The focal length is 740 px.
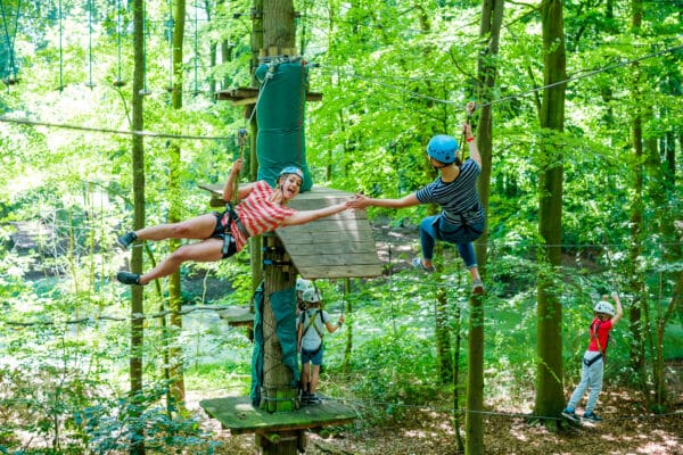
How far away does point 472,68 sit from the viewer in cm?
941

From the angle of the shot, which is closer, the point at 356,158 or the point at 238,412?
the point at 238,412

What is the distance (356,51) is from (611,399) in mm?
6953

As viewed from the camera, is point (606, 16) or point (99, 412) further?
point (606, 16)

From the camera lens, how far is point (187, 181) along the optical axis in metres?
13.7

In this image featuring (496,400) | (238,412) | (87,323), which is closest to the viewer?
(238,412)

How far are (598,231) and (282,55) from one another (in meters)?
7.04

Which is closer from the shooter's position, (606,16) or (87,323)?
(87,323)

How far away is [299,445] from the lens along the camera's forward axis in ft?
21.3

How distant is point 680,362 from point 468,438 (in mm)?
7268

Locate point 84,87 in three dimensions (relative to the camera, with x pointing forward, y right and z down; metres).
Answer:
(11.71, -4.06, -2.22)

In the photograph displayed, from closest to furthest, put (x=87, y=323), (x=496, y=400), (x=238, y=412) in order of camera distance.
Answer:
(x=238, y=412) < (x=87, y=323) < (x=496, y=400)

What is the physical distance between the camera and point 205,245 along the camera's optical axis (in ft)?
16.4

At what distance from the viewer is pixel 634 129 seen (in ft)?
39.5

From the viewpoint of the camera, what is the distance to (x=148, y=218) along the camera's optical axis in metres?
12.3

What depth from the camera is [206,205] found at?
39.0 ft

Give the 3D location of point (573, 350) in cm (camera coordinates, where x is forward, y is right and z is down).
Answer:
(1190, 372, 198)

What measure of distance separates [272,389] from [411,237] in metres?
17.5

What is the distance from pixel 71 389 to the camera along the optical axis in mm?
8039

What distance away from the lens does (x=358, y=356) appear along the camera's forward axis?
37.6ft

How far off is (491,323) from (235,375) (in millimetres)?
4986

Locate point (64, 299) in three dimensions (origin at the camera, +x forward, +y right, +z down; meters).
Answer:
(9.69, -3.62, 0.94)

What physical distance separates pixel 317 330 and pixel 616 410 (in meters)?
6.83
